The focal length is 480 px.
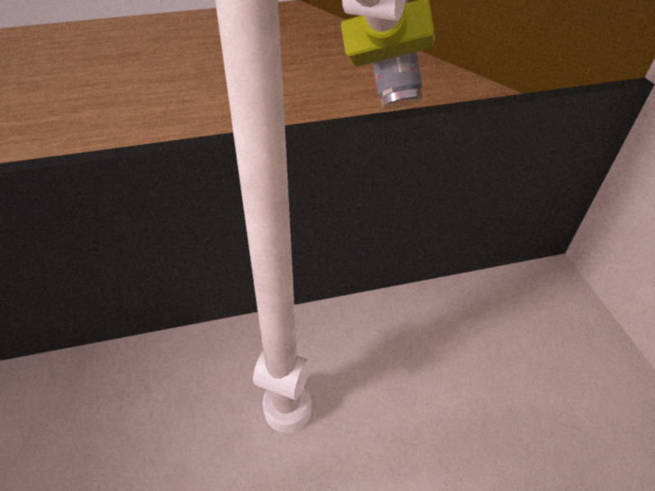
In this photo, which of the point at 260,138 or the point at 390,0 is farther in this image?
the point at 390,0

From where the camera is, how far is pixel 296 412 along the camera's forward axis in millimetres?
656

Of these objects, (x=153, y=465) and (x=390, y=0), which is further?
(x=153, y=465)

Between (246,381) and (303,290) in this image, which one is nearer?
(246,381)

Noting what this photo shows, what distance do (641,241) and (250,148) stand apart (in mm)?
641

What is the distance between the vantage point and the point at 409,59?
707 millimetres

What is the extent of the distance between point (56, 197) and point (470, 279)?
0.658 metres

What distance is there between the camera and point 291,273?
18.74 inches

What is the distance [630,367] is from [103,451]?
30.95 inches

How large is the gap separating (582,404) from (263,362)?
47.2 centimetres

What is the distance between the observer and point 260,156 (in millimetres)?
365

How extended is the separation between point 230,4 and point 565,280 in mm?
773

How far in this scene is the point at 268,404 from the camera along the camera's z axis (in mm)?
664

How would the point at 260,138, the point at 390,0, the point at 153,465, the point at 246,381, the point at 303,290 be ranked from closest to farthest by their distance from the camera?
the point at 260,138 < the point at 390,0 < the point at 153,465 < the point at 246,381 < the point at 303,290

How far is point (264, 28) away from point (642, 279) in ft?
2.288

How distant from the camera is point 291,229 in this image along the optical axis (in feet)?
2.267

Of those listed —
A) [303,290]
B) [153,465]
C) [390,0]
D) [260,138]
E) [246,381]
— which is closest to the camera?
[260,138]

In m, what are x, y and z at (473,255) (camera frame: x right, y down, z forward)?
(0.257, 0.018, 0.838)

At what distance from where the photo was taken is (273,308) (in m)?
0.491

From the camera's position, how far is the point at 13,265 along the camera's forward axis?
62.4cm

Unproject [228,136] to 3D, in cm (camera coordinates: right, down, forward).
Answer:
(-11.9, -13.1, 57.3)

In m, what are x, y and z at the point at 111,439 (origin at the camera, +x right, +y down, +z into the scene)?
(-0.302, 0.272, 0.668)

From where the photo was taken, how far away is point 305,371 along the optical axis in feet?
2.001
